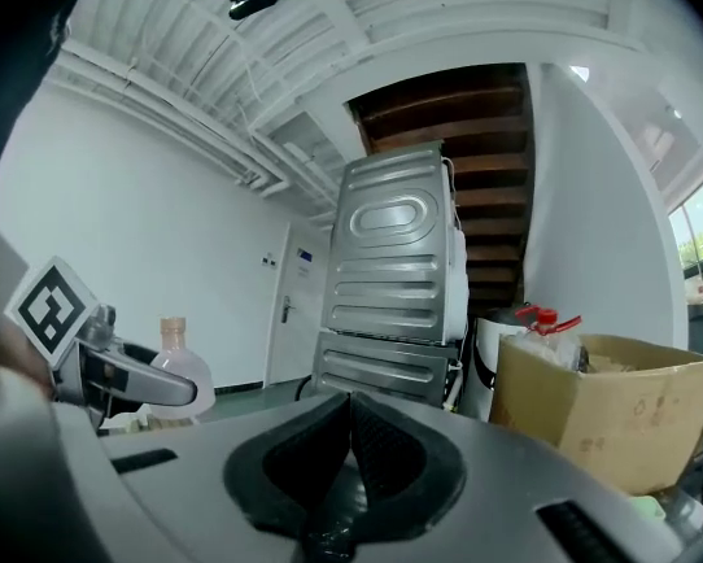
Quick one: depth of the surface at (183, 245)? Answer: approx. 56.3 inches
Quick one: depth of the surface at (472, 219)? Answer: approx. 62.4 inches
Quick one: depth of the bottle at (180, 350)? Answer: approx. 6.4 inches
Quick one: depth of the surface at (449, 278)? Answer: approx. 23.6 inches
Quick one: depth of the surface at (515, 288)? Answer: approx. 69.9 inches
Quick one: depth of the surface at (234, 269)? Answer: approx. 72.8 inches
